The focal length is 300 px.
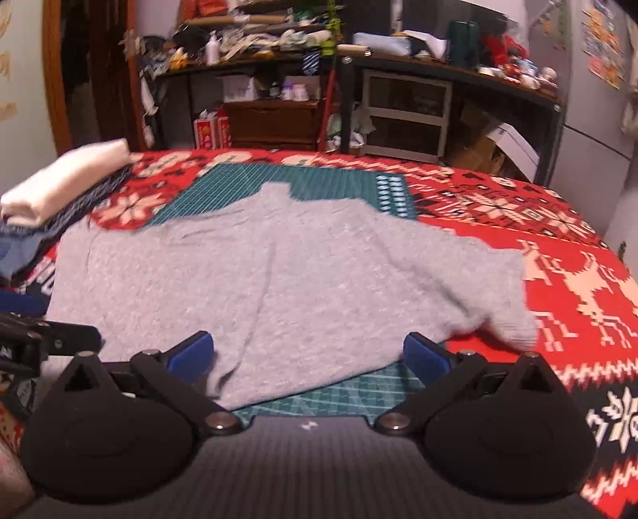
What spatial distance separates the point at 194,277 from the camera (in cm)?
20.7

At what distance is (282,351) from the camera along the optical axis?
166 millimetres

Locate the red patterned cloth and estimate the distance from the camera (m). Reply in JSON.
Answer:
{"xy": [558, 248], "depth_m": 0.271}

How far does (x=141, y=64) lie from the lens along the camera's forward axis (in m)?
1.203

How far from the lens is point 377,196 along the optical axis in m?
0.360

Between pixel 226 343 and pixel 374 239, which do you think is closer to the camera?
pixel 226 343

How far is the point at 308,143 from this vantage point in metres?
1.380

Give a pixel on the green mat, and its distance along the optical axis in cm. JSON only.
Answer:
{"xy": [331, 184], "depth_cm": 38.7}

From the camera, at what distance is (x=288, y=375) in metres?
0.154

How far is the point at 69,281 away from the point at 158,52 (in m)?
1.907

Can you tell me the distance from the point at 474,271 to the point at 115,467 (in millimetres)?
274

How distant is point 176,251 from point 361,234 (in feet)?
0.533

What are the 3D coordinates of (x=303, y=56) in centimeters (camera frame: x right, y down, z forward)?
(-2.1, -95.0, 113.6)

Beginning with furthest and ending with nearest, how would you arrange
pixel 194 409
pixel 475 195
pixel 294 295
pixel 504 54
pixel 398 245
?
pixel 504 54, pixel 475 195, pixel 398 245, pixel 294 295, pixel 194 409

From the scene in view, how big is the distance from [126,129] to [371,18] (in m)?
1.747

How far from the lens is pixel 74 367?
63mm

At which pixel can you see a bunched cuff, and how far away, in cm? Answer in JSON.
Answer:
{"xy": [514, 331], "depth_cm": 16.0}

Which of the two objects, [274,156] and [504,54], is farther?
[504,54]

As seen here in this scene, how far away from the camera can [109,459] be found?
0.036 metres

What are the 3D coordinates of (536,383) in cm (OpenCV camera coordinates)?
(6.8, 3.6, 6.3)
